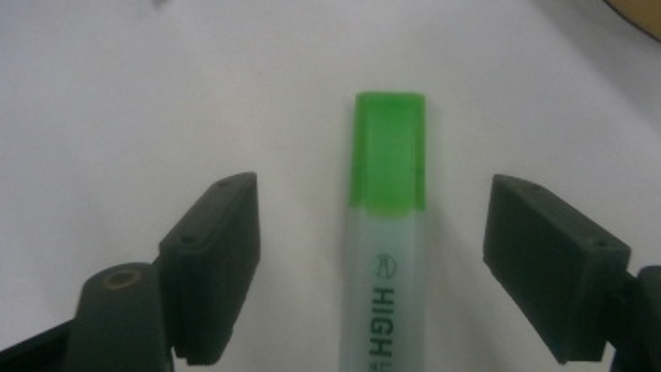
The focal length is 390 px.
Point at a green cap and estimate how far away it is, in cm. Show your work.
Location: (388, 119)
Endpoints: (387, 94), (387, 216)
Size in the image = 216 − 94 = 122 px
Actual size ≈ 4.1 cm
Depth = focal length × actual size ÷ size in the image = 390 × 4.1 ÷ 122 = 13.1 cm
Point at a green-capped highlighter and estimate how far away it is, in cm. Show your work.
Location: (381, 347)
Endpoints: (346, 240), (422, 241)
Size in the image = √((422 − 346)² + (241 − 240)²) = 76 px
Actual size ≈ 2.3 cm
Depth = focal length × actual size ÷ size in the image = 390 × 2.3 ÷ 76 = 11.8 cm
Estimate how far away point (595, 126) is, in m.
0.135
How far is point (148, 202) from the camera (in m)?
0.142
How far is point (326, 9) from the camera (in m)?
0.154
